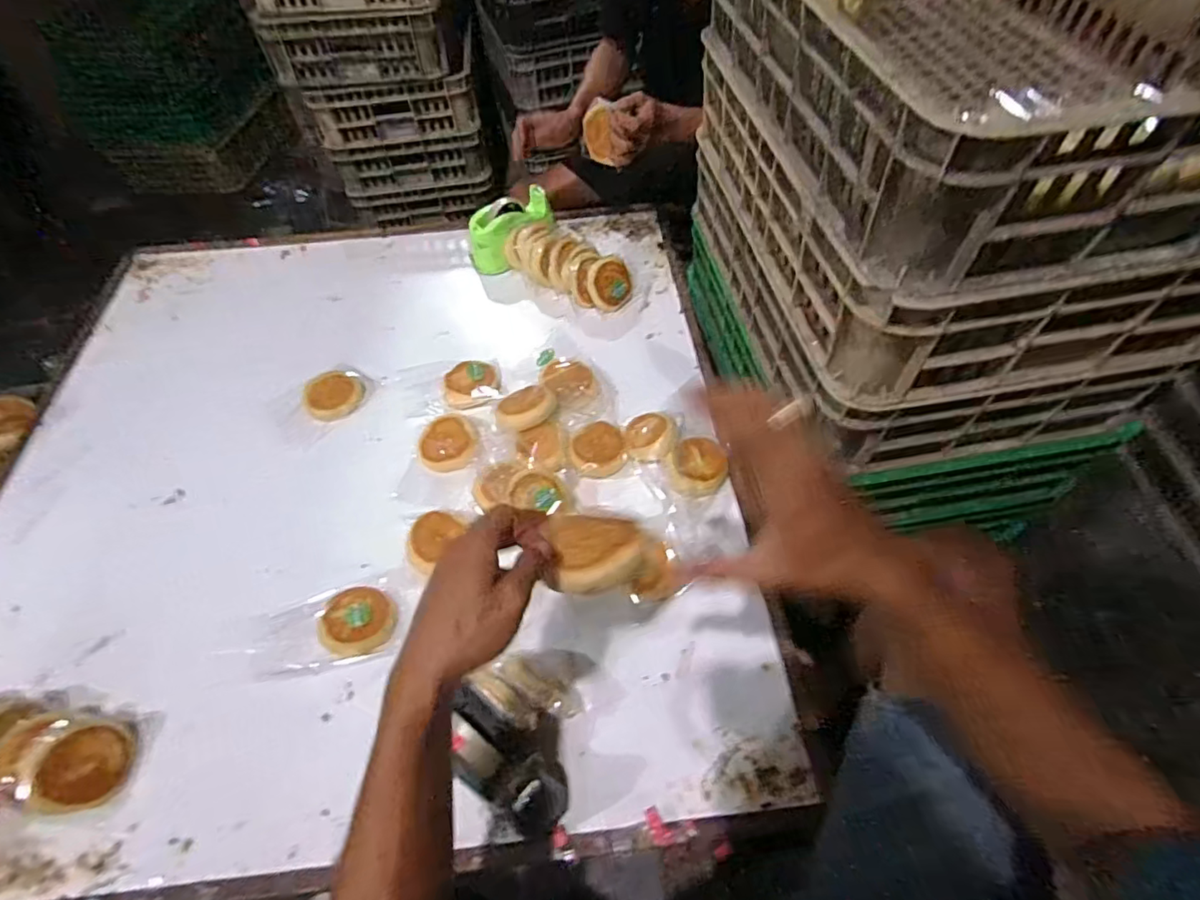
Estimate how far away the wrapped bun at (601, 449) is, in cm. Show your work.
Edges: (569, 450), (626, 450)
Physical size ≈ 9.1 cm
Apparent size = 626 − 569 = 57 px
Focal length ≈ 570 px
Distance = focal length × physical size ÷ apparent size = 570 × 9.1 ÷ 57 = 91.0 cm
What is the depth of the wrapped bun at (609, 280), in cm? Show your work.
Edges: (609, 256), (609, 312)
Physical size ≈ 10.9 cm
Apparent size = 312 − 256 = 56 px
Distance = focal length × physical size ÷ apparent size = 570 × 10.9 ÷ 56 = 110.9 cm
